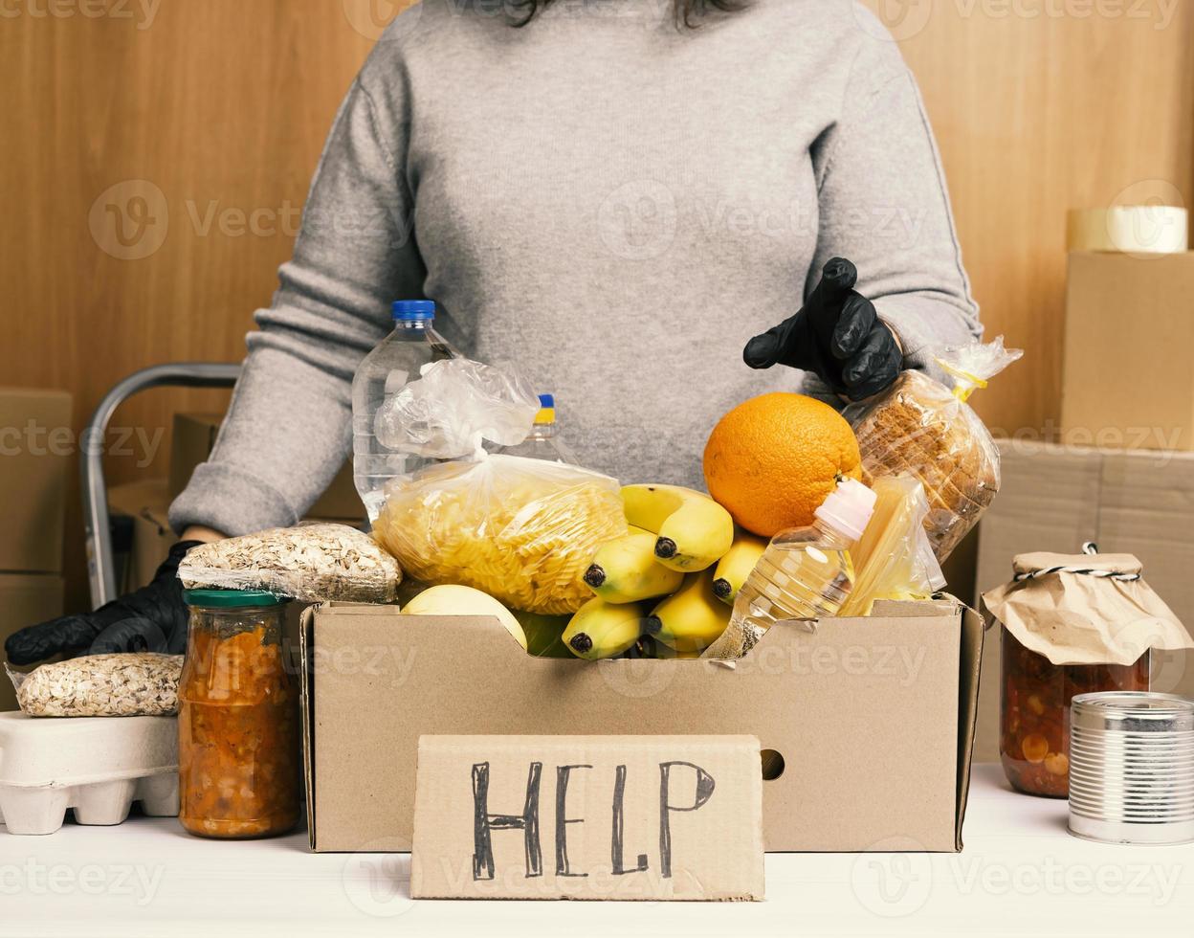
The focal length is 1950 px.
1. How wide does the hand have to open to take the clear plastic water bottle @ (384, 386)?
Just about 0.079 metres.
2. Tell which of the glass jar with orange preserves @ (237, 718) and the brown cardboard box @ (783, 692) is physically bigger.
The brown cardboard box, at its longest.
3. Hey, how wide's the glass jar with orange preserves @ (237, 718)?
Just about 0.068 metres.
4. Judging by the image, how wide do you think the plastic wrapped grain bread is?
0.085 metres, roughly.
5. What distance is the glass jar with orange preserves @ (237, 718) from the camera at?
That's 1.099 metres.
